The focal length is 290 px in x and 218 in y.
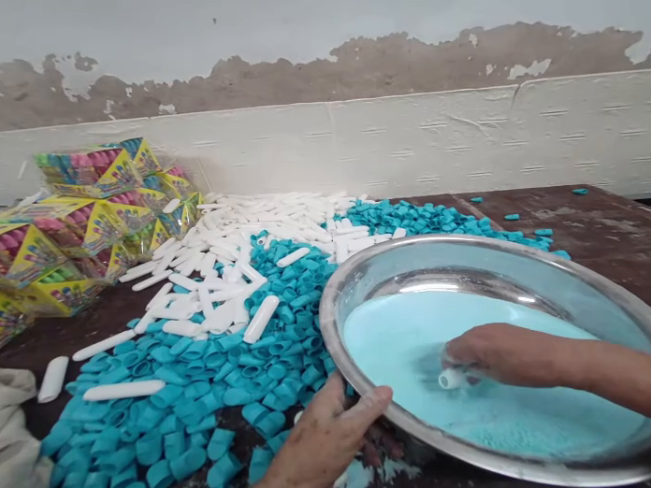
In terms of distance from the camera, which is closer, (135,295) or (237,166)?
(135,295)

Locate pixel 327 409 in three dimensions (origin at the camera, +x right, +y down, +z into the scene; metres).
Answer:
(0.002, 0.183, 0.255)

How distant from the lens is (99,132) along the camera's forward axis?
30.45 inches

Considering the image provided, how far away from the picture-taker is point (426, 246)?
49.3 cm

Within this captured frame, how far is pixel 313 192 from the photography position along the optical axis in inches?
36.53

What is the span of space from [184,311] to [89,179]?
388 millimetres

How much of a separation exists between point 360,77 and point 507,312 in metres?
0.745

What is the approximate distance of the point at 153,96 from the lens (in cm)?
70.9

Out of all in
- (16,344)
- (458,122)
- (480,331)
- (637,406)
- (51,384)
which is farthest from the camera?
(458,122)

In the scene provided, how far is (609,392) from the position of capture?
227mm

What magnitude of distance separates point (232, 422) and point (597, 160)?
1.264 m

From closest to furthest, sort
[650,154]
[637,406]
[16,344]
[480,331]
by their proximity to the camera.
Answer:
[637,406], [480,331], [16,344], [650,154]

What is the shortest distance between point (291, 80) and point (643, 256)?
928 millimetres

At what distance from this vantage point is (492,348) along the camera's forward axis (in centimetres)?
27.6

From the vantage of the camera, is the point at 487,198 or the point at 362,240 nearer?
the point at 362,240

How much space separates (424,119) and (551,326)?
0.707 metres

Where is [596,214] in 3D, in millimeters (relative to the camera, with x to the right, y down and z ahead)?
(716, -104, 777)

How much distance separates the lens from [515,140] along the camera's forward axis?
2.761 ft

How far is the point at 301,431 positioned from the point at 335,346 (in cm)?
10.0

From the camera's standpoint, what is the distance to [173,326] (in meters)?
0.449

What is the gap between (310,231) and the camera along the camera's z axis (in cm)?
73.0

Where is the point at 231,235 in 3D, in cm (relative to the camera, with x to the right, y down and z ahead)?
(-23.8, -2.9, 73.9)

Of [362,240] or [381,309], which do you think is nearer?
[381,309]
